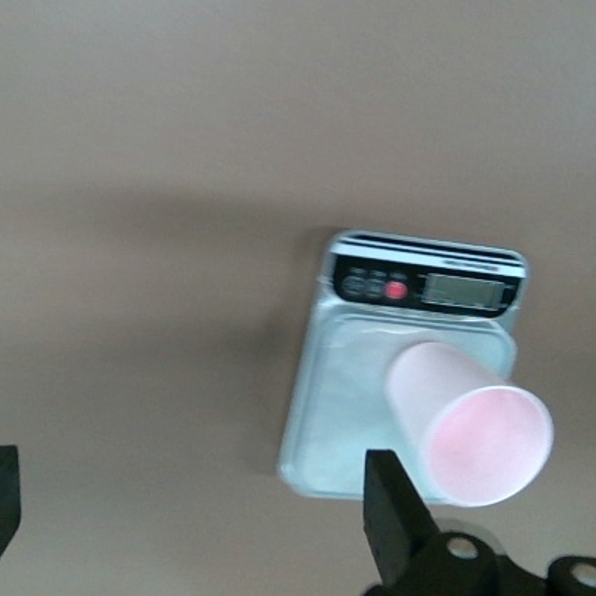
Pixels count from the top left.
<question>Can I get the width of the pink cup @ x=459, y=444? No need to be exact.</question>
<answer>3 inches</answer>
